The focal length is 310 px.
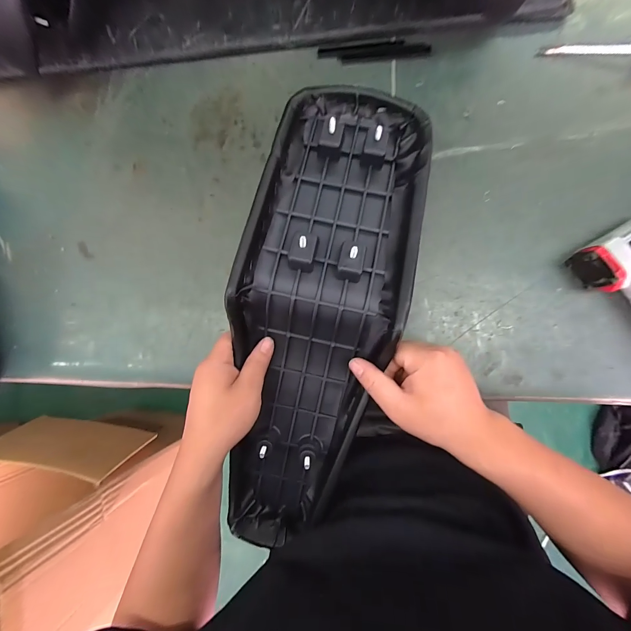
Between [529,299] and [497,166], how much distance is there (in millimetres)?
167

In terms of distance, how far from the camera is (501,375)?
36.7 centimetres

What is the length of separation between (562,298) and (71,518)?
2.899ft

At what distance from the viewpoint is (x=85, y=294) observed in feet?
1.534

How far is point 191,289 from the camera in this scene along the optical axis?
435mm

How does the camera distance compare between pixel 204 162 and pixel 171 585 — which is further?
pixel 204 162

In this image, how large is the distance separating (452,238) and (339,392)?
0.231 metres

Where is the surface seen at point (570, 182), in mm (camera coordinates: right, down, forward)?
(306, -160, 371)

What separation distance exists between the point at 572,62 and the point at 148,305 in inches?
24.76

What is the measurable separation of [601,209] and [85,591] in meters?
0.976

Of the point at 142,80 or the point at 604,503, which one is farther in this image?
the point at 142,80

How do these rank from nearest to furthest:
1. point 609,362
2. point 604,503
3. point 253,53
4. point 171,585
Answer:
point 604,503 < point 171,585 < point 609,362 < point 253,53

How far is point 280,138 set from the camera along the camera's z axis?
32.6cm

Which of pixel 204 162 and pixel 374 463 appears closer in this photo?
pixel 374 463

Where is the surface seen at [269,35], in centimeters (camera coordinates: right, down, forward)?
(-6.1, -37.2, 41.0)

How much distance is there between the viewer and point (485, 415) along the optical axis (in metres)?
0.290

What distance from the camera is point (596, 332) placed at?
35.4 cm

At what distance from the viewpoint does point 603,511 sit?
0.867 ft

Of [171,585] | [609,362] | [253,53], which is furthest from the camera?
[253,53]

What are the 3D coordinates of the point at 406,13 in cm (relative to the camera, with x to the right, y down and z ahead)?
(11.3, -37.5, 38.3)

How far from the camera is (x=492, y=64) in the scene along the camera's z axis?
15.02 inches

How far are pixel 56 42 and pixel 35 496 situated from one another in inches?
44.58

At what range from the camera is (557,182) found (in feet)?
1.223
